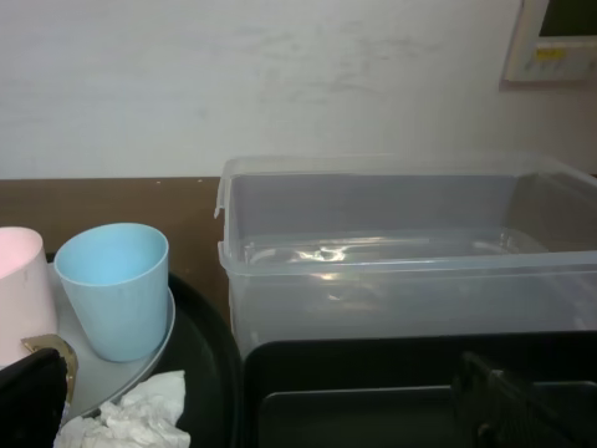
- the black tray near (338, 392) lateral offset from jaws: Right by 5.8 centimetres
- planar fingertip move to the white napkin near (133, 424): Left by 7.1 centimetres, down by 13.0 centimetres
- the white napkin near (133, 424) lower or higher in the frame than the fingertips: Lower
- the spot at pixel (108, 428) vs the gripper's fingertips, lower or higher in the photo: Lower
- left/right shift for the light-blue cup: Left by 11.5 centimetres
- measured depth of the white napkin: 23.0 centimetres
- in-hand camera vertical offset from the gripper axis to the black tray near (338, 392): Down by 15.7 centimetres
